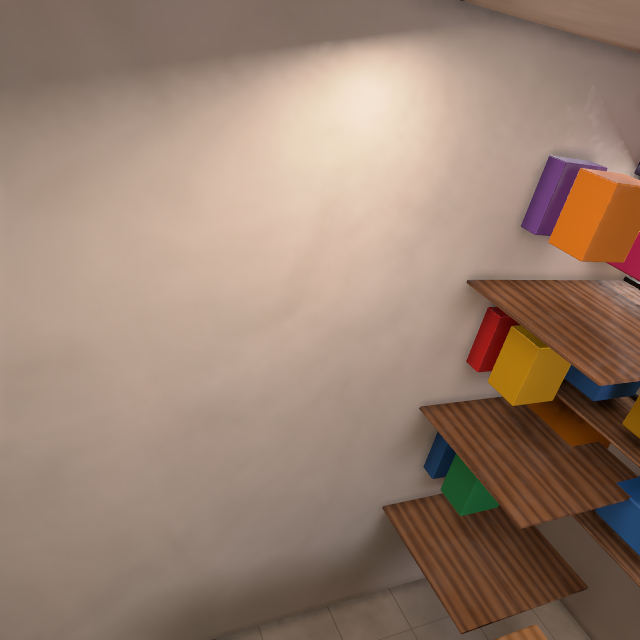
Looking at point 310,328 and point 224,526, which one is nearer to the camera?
point 310,328

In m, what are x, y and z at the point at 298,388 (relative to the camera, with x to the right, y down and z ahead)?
(-0.065, 0.206, 1.673)

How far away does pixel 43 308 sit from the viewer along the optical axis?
48.44 inches

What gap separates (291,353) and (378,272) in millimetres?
337

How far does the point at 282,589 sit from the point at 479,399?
1.083 metres

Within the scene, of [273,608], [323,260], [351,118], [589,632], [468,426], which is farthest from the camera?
[589,632]

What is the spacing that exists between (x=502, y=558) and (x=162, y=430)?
137.9 cm

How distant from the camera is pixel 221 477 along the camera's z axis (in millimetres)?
1739

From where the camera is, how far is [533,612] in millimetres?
2626

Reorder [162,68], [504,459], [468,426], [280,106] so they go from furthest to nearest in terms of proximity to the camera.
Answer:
[468,426] > [504,459] > [280,106] > [162,68]

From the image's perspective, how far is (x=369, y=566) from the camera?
2397 mm

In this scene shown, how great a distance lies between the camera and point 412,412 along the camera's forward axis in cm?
195.8

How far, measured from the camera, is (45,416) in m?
1.374

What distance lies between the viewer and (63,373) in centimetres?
133.3

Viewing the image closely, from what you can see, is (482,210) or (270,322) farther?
(482,210)

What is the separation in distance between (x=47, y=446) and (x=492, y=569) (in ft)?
5.169

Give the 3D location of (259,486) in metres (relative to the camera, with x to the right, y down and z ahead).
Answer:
(-0.199, 0.548, 1.834)

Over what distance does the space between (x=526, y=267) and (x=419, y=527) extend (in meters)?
1.061

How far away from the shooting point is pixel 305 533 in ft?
6.818

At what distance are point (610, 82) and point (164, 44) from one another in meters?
1.210

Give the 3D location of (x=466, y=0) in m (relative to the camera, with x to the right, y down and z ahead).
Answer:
(0.318, -0.693, 1.208)

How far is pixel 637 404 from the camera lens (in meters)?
1.754

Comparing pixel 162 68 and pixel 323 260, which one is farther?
pixel 323 260
